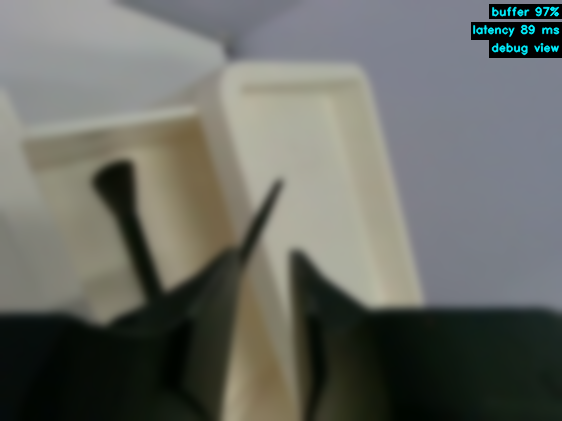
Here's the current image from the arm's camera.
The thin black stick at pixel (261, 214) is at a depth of 21 centimetres.
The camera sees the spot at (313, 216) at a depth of 26 centimetres.
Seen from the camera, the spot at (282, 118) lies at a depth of 25 centimetres.
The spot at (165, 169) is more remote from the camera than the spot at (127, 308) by 5 centimetres.
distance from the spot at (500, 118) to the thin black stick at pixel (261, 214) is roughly 44 centimetres
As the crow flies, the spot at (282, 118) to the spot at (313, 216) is 8 centimetres.
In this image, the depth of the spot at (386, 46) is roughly 53 centimetres.
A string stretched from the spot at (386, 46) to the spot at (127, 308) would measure 52 centimetres.
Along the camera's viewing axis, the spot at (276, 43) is 62 centimetres out.
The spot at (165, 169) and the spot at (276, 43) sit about 47 centimetres from each other.
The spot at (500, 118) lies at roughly 47 centimetres from the camera.
